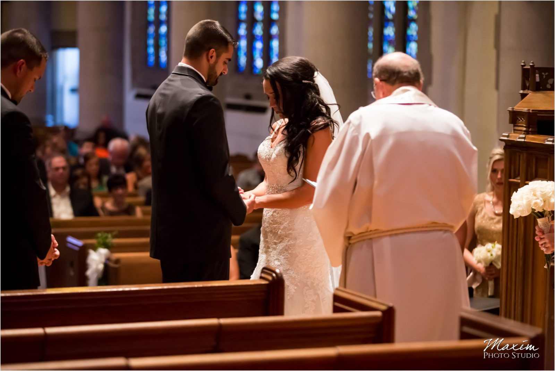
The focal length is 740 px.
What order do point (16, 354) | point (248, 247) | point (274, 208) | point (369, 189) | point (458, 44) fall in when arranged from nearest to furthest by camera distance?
point (16, 354)
point (369, 189)
point (274, 208)
point (248, 247)
point (458, 44)

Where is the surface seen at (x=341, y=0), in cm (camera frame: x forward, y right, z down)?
(1034, 88, -257)

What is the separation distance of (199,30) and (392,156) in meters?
1.14

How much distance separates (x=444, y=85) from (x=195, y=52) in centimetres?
693

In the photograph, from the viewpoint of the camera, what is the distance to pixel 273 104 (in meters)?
3.93

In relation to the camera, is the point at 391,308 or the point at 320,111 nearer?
the point at 391,308

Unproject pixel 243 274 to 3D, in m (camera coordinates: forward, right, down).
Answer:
(6.16, -0.28, 0.73)

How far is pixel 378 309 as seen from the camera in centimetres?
260

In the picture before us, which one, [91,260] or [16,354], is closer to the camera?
[16,354]

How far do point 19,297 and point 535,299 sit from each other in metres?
3.03

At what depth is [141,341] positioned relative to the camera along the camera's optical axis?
235 cm

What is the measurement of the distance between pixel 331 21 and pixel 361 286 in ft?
23.9

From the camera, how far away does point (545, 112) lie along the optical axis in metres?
4.51

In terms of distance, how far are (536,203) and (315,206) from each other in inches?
46.7

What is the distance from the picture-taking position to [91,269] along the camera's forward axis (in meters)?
6.67

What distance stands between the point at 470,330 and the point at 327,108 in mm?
1881

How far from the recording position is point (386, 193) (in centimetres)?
330

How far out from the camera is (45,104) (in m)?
25.2

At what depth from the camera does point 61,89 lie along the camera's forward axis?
28.7 m

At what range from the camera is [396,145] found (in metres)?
3.29

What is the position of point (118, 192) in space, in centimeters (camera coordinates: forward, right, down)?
(893, -191, 9)

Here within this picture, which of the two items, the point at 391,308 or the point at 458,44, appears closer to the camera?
the point at 391,308

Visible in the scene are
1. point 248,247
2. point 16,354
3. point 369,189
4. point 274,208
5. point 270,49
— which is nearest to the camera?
point 16,354
